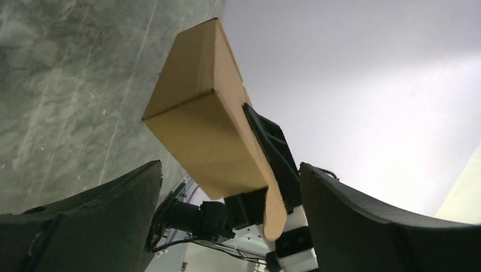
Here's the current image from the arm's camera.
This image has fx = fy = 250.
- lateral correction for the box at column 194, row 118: 2.0 centimetres left
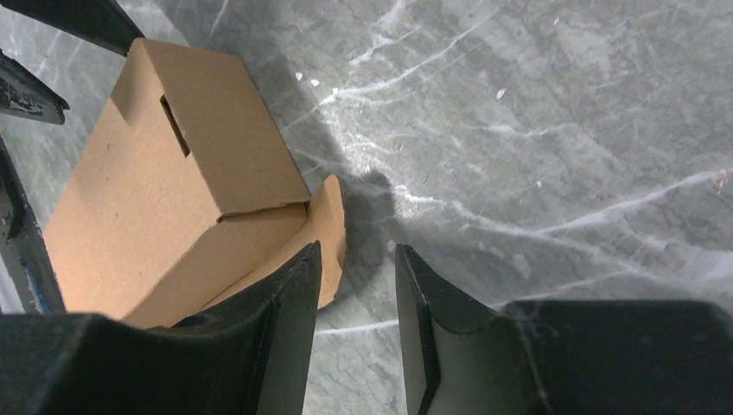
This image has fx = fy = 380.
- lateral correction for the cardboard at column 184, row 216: 7.2 centimetres left
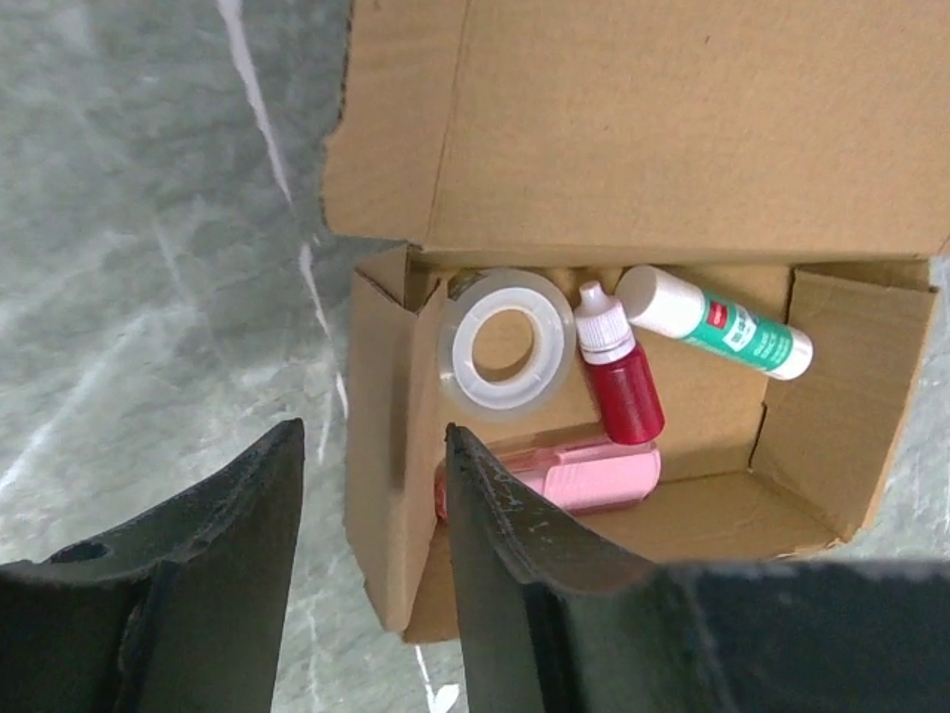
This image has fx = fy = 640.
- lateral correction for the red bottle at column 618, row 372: 7.7 centimetres right
